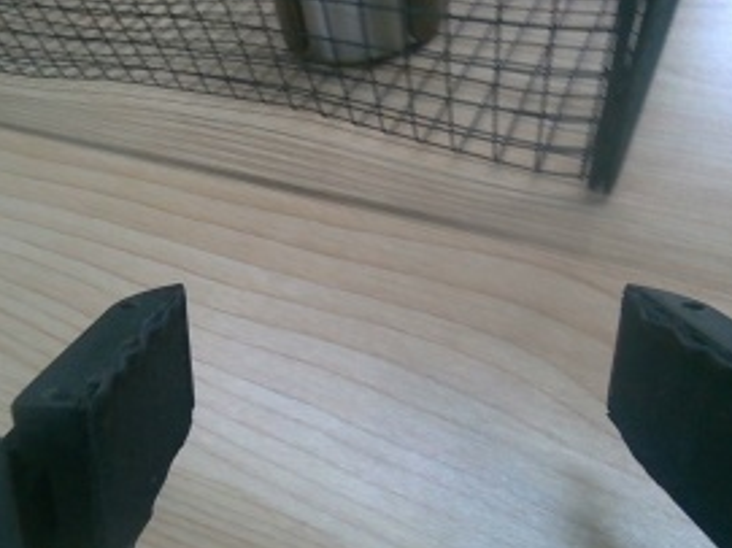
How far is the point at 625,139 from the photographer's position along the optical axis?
171mm

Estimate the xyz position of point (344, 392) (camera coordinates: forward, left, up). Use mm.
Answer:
(146, 5, -30)

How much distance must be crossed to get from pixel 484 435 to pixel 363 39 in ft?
0.522

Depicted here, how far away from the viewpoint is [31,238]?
0.203 m

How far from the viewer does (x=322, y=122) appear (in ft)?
0.710

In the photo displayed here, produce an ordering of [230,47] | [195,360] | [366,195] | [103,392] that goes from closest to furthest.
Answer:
1. [103,392]
2. [195,360]
3. [366,195]
4. [230,47]

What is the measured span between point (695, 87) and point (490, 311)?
0.110m

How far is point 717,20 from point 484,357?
16.3 centimetres

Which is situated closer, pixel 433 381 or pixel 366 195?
pixel 433 381

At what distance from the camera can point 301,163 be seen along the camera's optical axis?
8.02 inches

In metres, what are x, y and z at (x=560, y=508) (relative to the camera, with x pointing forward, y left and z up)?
(0.121, -0.040, -0.049)

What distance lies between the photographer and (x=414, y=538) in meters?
0.122

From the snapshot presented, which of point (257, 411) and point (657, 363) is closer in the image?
point (657, 363)

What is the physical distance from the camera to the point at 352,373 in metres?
0.149

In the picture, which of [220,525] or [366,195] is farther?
[366,195]

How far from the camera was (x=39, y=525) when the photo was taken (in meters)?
0.064

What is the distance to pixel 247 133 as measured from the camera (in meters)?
0.220

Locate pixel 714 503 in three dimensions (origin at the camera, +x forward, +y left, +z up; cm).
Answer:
(7.5, -4.4, -2.9)

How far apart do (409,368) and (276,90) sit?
137mm

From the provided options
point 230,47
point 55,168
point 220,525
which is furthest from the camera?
point 230,47

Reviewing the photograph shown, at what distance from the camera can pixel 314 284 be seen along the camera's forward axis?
0.169 meters

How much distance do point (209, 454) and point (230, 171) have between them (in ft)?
0.344

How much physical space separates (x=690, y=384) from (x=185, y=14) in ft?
0.943
